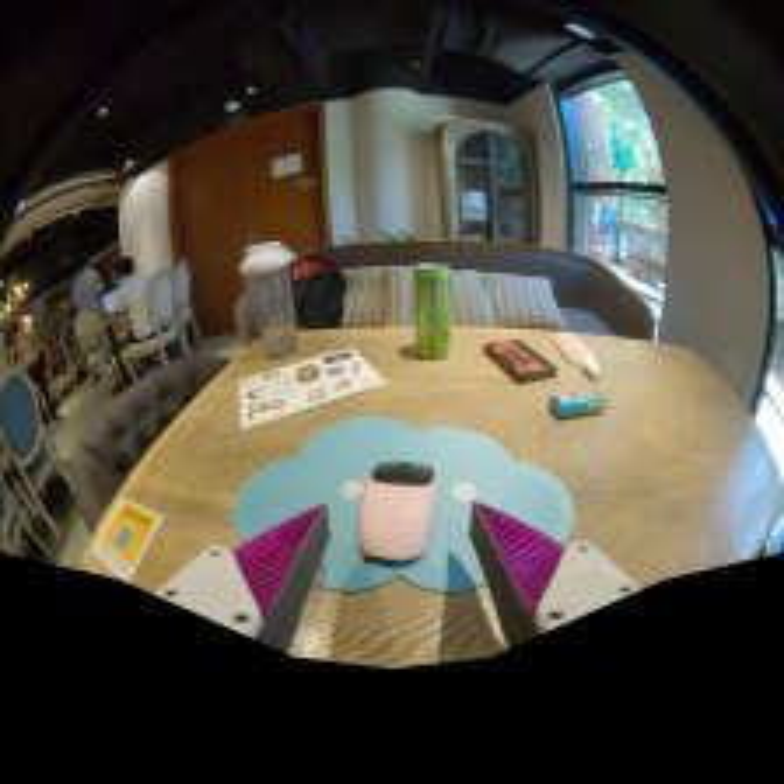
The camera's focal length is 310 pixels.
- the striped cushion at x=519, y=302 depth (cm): 115.7
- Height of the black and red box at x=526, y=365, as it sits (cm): 1.7
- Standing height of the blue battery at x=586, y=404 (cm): 2.2
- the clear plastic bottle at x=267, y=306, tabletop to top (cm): 20.1
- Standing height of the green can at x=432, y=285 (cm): 14.3
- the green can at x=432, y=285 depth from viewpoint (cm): 43.5
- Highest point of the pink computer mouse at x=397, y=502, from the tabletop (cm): 3.6
